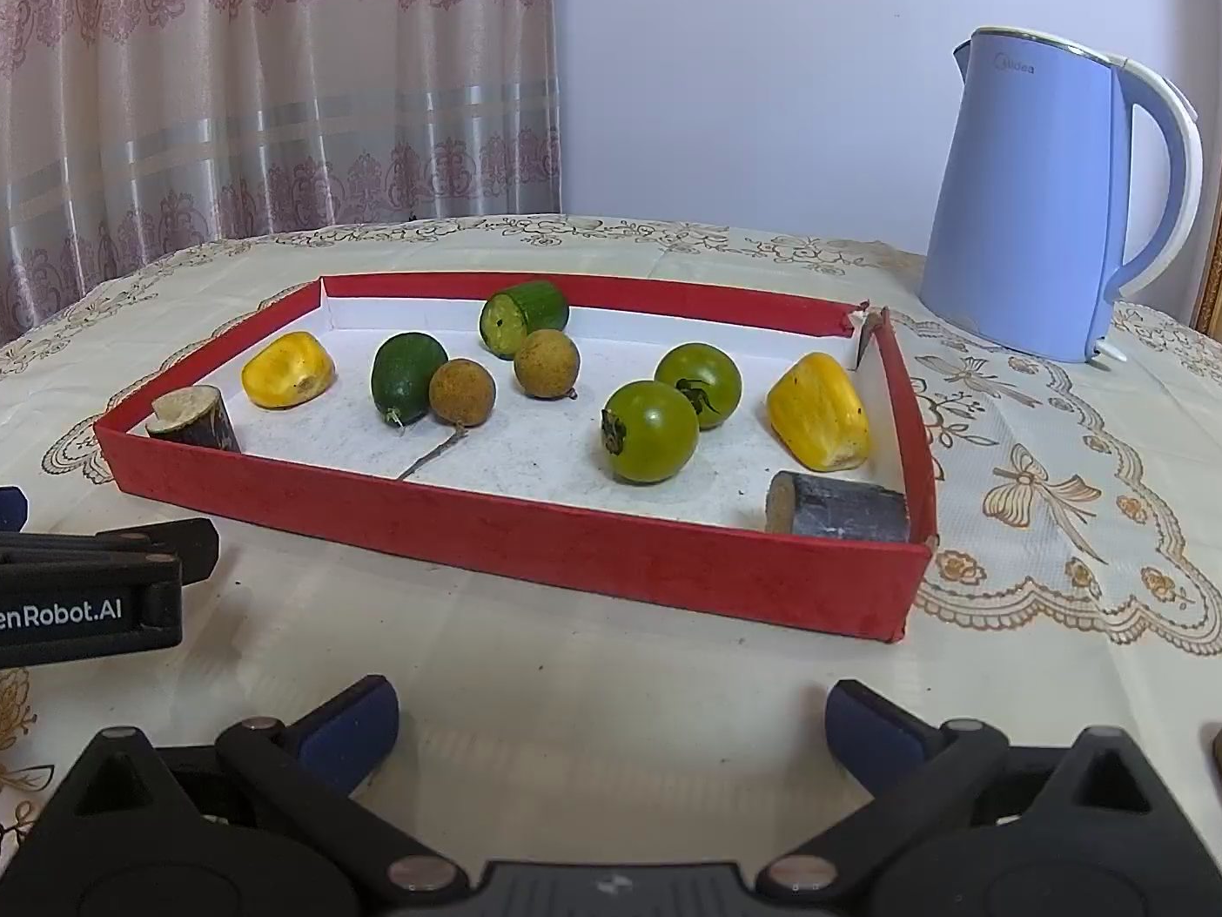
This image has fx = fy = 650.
[request] Using screen coordinates where y increases downward, is the dy needed to move a cursor from the green tomato at pixel (648, 418) to the blue kettle at pixel (1025, 253) positive or negative?
A. negative B. positive
[reply] A
[request] If the green tomato at pixel (648, 418) tows the blue kettle at pixel (1025, 253) behind it, which way is the pair heading in the image, right or left?
A. right B. left
[reply] B
[request] Does the green tomato at pixel (648, 418) sit sideways between the blue kettle at pixel (1025, 253) and the image's left edge?
A. yes B. no
[reply] A
